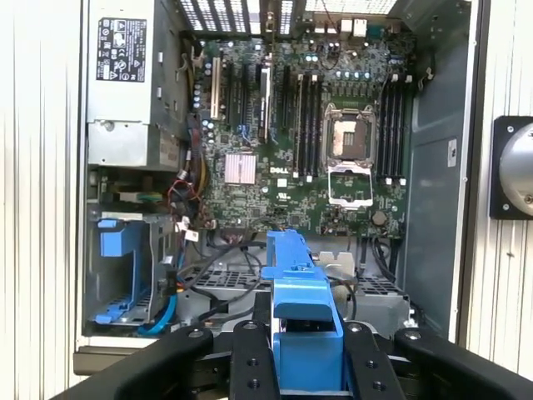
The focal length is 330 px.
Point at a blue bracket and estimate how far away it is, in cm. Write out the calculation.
Location: (308, 357)
Edge pixels: (273, 315), (335, 306)
Span in pixels = √((335 − 273)² + (315 − 306)²) = 63 px
Physical span ≈ 2.1 cm
Distance from the camera = focal length × physical span / span in pixels = 330 × 2.1 / 63 = 11.0 cm
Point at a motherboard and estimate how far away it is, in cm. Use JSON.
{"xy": [304, 117], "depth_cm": 48.7}
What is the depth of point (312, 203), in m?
0.497
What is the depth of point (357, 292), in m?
0.429
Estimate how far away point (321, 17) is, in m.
0.457
